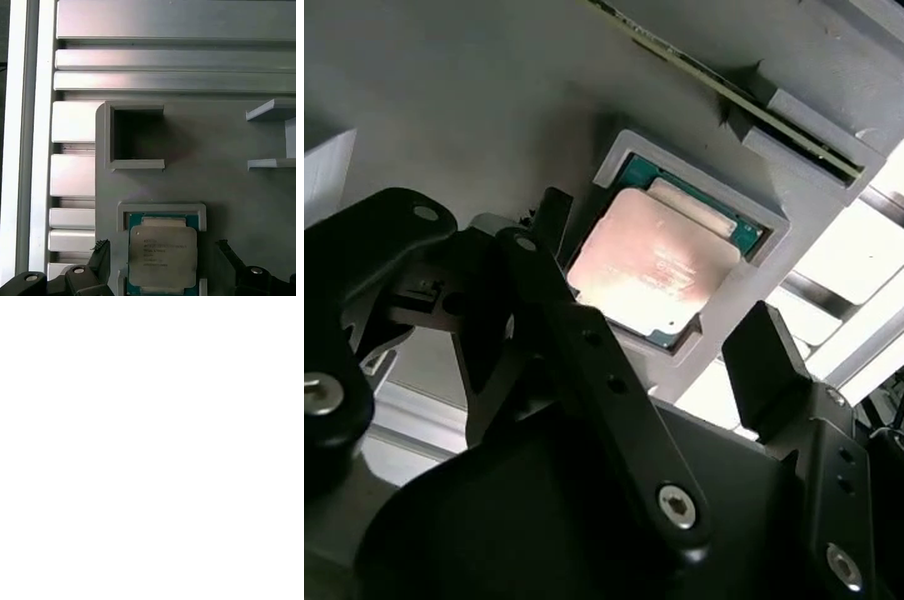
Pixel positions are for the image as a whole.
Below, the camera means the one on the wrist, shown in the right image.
How far off is the spot at [829, 425] from whoever took this picture? Round it. Tell me briefly.
Depth: 4 inches.
Is the cpu near [653, 262] more distant from the camera than 14 inches? Yes or no?
no
is the spot at [560, 525] closer than 1 inch to the camera
Yes or no?
no
Going by depth from the camera, is the spot at [699, 284] the nearer one relative to the spot at [719, 470]? Yes or no?
no
What's the range from the camera to the spot at [841, 346]? Round it. Tell me briefly.
Roughly 8 inches.
If I'm looking through this camera, how far away is the spot at [371, 64]? Round it. Tell me briefly.
5 inches from the camera.
